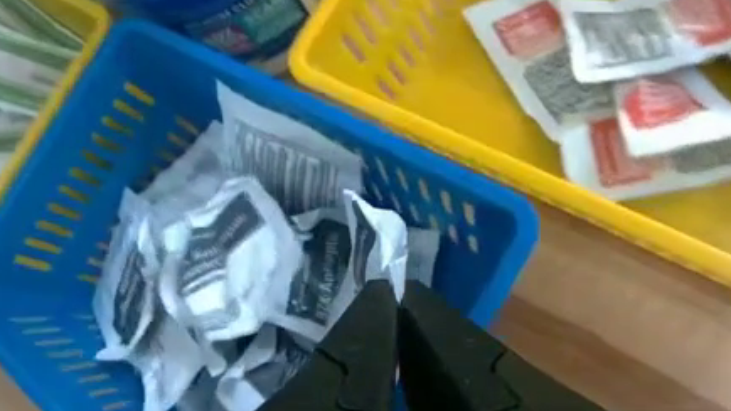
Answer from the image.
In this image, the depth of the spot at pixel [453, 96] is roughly 196 mm.
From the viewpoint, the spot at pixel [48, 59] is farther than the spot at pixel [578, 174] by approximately 46 mm.
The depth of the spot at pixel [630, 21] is 174 mm.
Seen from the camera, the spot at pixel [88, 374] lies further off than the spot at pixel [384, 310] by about 77 mm.
